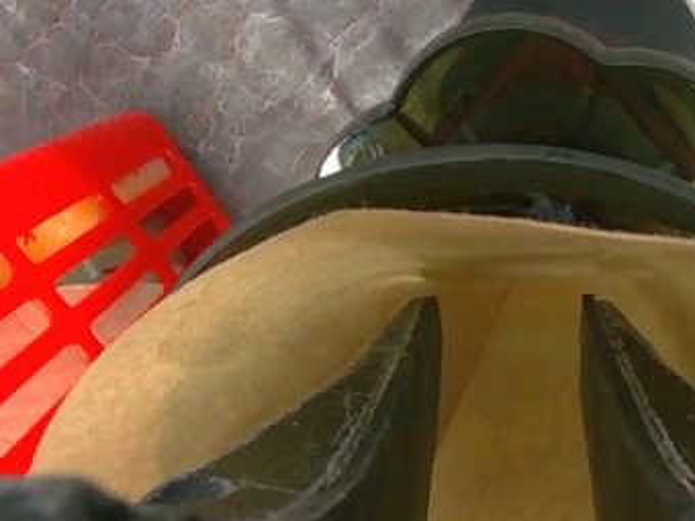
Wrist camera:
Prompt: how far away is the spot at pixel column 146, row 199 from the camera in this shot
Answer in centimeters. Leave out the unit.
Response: 31.0

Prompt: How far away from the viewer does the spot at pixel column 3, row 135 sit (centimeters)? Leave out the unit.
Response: 37.2

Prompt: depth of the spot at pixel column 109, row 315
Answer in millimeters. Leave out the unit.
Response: 268

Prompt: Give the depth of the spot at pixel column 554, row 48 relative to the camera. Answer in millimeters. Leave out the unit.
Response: 149

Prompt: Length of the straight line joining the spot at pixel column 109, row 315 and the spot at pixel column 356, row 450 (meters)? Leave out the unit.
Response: 0.193

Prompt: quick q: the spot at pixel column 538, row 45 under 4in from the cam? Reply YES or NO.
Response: NO

